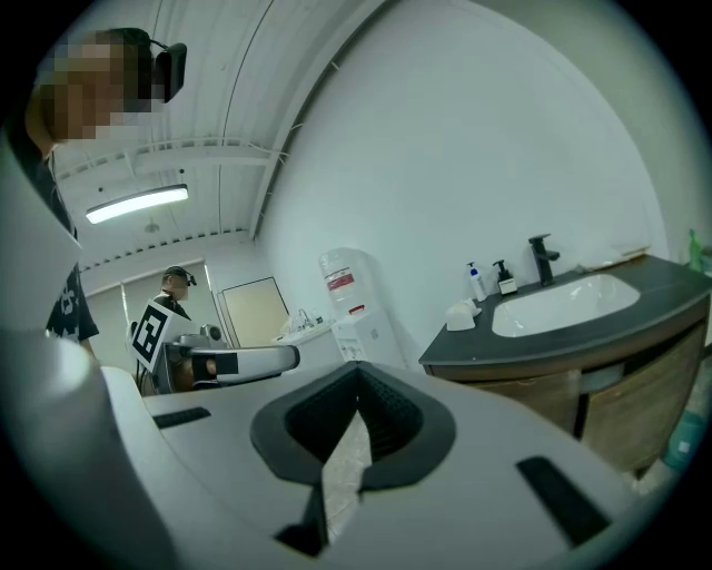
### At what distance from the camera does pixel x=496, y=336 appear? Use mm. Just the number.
355

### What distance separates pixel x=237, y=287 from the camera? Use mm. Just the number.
2641

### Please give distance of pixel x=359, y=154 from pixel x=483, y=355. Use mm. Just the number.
1230

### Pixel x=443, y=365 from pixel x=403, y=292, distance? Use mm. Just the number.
648

